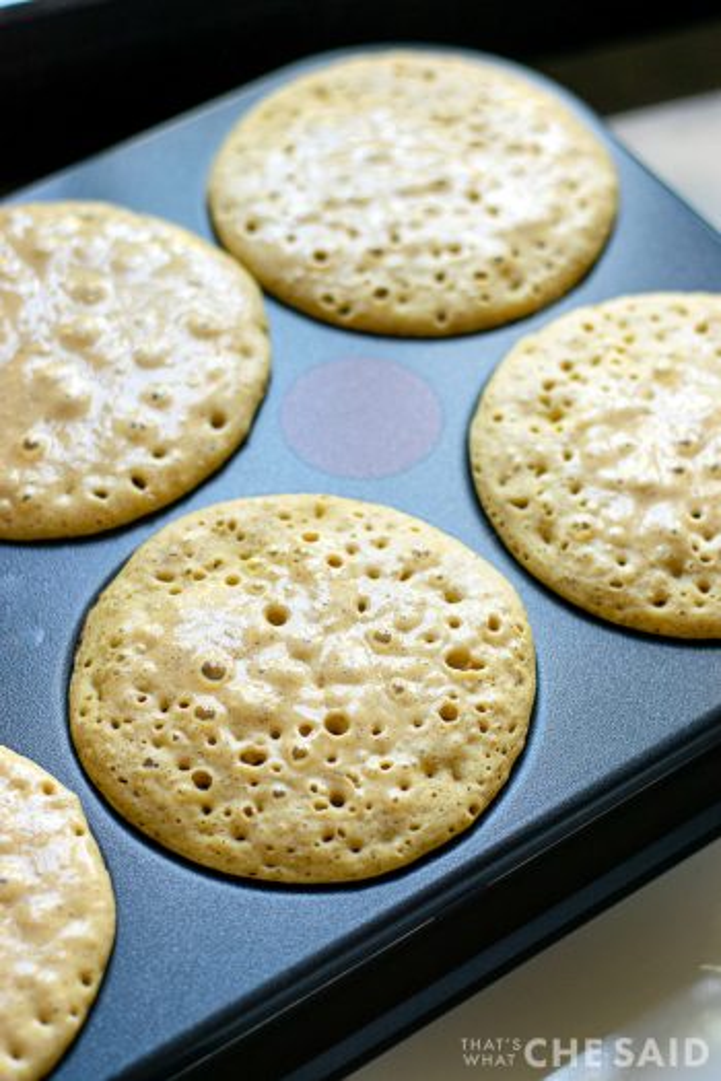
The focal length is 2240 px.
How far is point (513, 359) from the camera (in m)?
0.515
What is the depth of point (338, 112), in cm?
57.4
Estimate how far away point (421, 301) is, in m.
0.526
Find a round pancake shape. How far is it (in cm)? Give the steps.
Pixel: (301, 688)
Edge pixels: (71, 696), (532, 680)
Size in pixels = sqrt((532 - 71)^2 + (696 - 680)^2) = 461 px
Physical size ≈ 9.5 cm
Depth = focal length * physical size / size in pixels = 2240 * 9.5 / 461 = 46.2 cm
